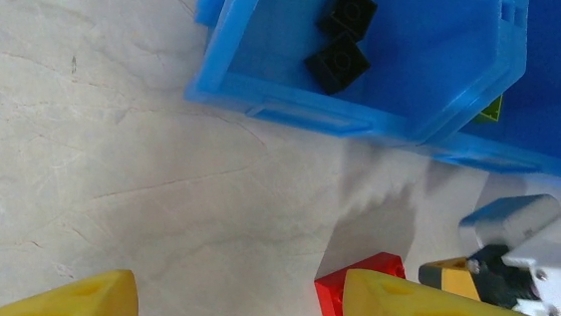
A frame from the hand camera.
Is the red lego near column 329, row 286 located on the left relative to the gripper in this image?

No.

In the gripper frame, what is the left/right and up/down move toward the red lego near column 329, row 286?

Right by 6.2 centimeters; down by 13.0 centimeters.

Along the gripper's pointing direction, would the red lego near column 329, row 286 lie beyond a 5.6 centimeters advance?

Yes.

